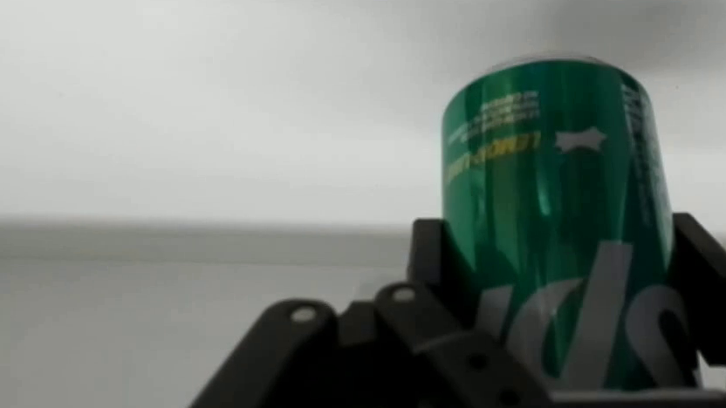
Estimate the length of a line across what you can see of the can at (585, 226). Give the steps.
Physical size ≈ 5.2 cm
Edges: (449, 244), (672, 215)
Size in pixels = sqrt((672 - 449)^2 + (244 - 215)^2) = 225 px
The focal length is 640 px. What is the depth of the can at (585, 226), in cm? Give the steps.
Distance = focal length * physical size / size in pixels = 640 * 5.2 / 225 = 14.8 cm
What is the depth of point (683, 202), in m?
0.39
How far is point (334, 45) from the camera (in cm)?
26.2
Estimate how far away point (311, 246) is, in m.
0.45
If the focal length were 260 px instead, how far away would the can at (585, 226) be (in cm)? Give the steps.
Distance = focal length * physical size / size in pixels = 260 * 5.2 / 225 = 6.0 cm
